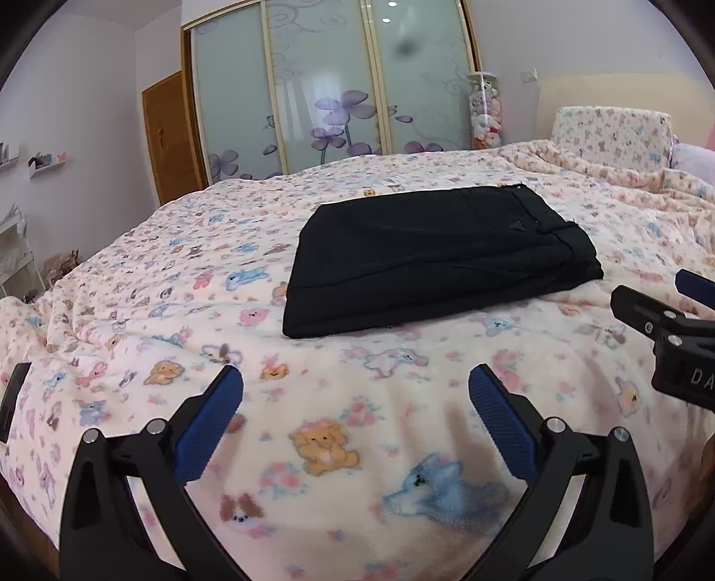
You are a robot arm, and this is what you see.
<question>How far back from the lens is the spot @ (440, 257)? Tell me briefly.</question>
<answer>About 21.5 centimetres from the camera.</answer>
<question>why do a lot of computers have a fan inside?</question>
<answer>the fan moves air through to keep the parts from overheating.</answer>
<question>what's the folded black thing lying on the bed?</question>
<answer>a folded piece of black clothing</answer>
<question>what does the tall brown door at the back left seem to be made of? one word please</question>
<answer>wood</answer>
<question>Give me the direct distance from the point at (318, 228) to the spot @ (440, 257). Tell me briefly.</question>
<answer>Roughly 13.5 centimetres in a straight line.</answer>
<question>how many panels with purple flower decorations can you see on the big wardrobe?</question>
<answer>three panels</answer>
